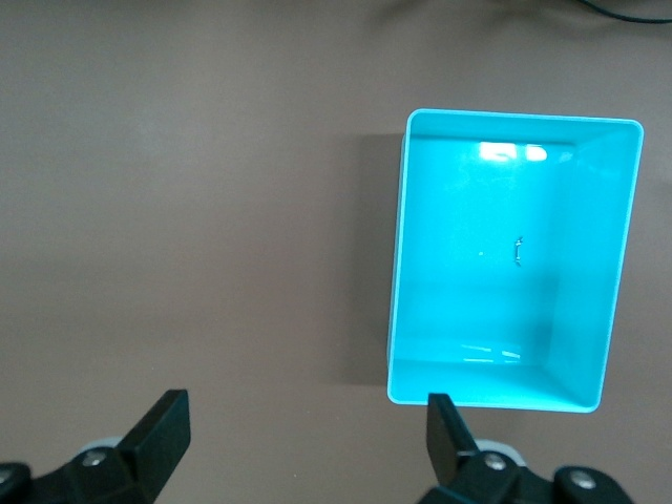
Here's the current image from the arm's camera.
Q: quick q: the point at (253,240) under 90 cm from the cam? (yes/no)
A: Yes
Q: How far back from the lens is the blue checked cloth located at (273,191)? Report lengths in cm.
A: Not in view
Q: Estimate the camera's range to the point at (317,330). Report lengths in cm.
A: Approximately 54.8 cm
